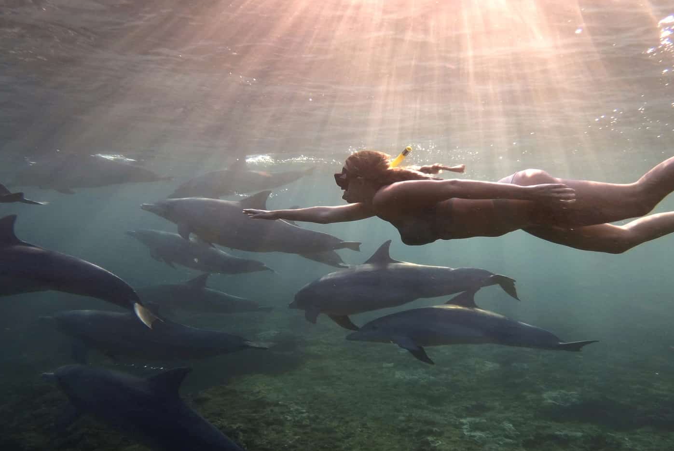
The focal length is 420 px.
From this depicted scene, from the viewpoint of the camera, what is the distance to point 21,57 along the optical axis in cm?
1433

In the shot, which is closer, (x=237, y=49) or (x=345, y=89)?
(x=237, y=49)

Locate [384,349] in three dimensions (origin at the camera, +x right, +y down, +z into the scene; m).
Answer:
(1.52, 3.90, 12.80)

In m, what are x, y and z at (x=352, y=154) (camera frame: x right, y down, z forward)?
(0.16, -0.65, 3.98)

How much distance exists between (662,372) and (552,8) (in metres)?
10.7

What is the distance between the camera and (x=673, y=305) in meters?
25.9

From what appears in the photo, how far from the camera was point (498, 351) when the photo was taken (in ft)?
44.1

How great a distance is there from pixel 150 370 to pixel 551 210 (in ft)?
34.9

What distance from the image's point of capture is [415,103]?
18.0 meters

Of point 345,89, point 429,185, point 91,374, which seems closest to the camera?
point 429,185

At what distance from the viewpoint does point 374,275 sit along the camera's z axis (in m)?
8.46

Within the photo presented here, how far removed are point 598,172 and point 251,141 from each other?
2642 centimetres

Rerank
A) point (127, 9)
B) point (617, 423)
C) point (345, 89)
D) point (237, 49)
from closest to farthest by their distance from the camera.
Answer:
point (617, 423), point (127, 9), point (237, 49), point (345, 89)

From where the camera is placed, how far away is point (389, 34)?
12.0 meters

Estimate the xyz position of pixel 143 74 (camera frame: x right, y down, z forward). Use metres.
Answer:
(-6.71, -5.24, 15.65)

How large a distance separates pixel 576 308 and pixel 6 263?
25840 millimetres

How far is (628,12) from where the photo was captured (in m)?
10.2

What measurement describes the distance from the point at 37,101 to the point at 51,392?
14.2m

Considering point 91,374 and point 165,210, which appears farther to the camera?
point 165,210

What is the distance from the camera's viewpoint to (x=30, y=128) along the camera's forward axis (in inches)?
892

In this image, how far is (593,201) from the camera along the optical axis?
12.0 ft

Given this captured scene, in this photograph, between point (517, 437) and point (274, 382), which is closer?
point (517, 437)

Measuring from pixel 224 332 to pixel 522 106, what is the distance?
1560 cm
